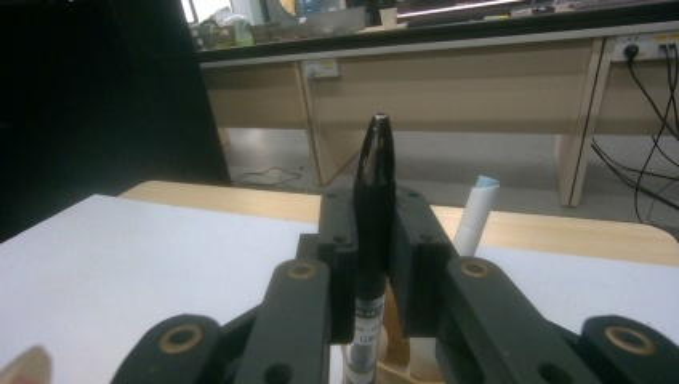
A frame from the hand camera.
Operator: How much is the distance from the black pen seen at [373, 181] to the white pen seen at [478, 215]?
A) 1 cm
B) 11 cm
C) 3 cm
D) 5 cm
Robot: B
Operator: How much is the distance from the point at [498, 221] to the point at [476, 167]?
A) 81 cm
B) 159 cm
Robot: B
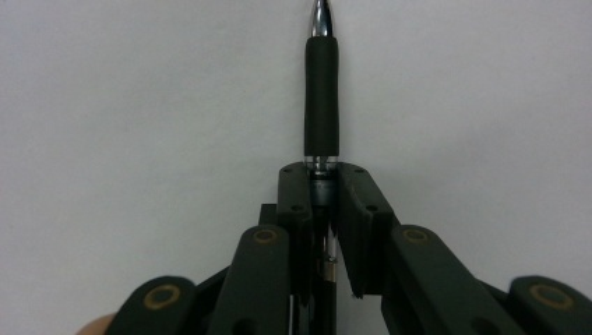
Operator: How much is the distance from the point at [310, 73] to the black pen seen at [321, 98] in centimetres?
Robot: 1 cm.
Operator: How much is the distance from the point at [113, 182] to the point at [74, 99]?
A) 4 cm
B) 2 cm
Robot: A
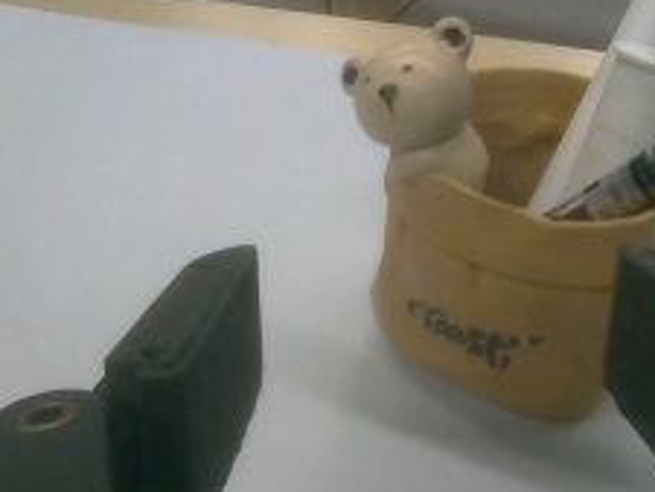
Operator: How much is the distance from the white pen seen at [653, 59] to the point at [344, 254]?
A) 9 cm
B) 20 cm
C) 14 cm
Robot: C
Operator: How much is the distance from the point at [42, 112] to the point at [94, 365]?
A) 20 cm
B) 71 cm
C) 133 cm
D) 37 cm
Robot: A
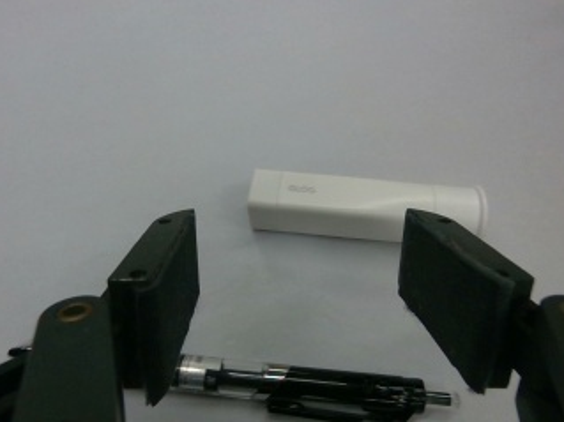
Operator: How much is the distance from the point at [62, 246] to the point at [255, 73]?
A) 14 cm
B) 28 cm
C) 7 cm
Robot: A
Operator: How much is the distance from the point at [6, 80] to the point at [283, 209]?
A) 10 cm
B) 19 cm
Robot: B
